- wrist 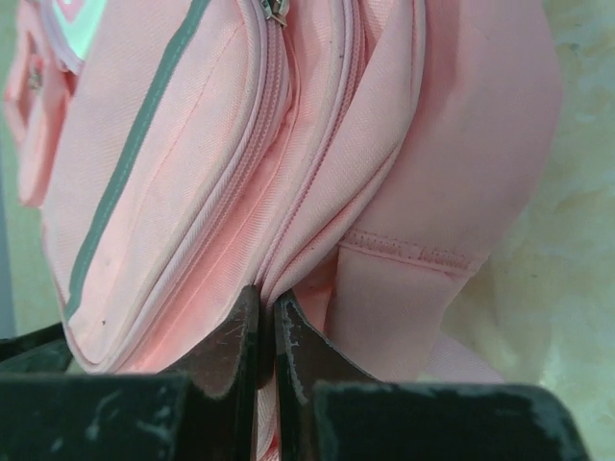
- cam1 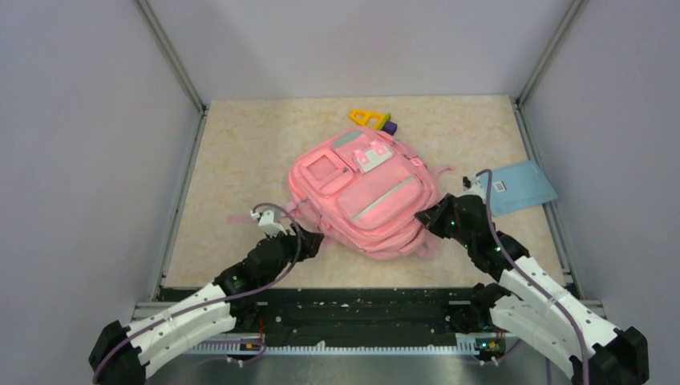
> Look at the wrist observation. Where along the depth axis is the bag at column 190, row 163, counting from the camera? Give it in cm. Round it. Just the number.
15
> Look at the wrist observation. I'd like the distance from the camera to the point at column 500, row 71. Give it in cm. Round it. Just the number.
13
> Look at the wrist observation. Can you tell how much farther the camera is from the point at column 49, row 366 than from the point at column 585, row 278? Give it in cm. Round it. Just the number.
11
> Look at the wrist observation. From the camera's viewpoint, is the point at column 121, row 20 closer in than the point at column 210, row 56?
No.
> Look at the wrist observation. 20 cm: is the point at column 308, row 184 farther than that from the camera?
No.
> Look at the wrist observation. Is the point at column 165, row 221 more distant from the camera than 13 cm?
Yes.
